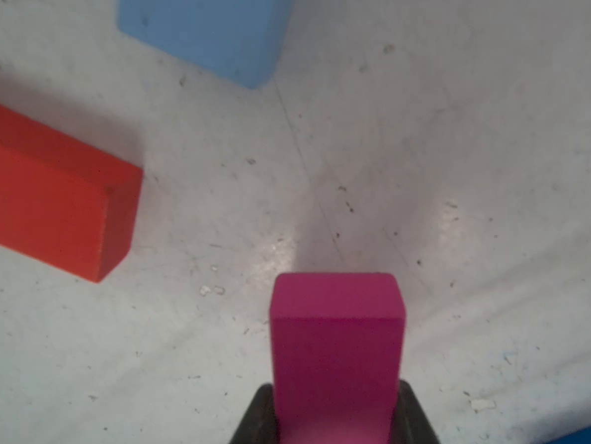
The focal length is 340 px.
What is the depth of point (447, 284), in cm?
15.1
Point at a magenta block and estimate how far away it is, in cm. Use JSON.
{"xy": [338, 315], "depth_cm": 6.7}
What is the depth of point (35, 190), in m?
0.110
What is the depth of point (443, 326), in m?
0.160
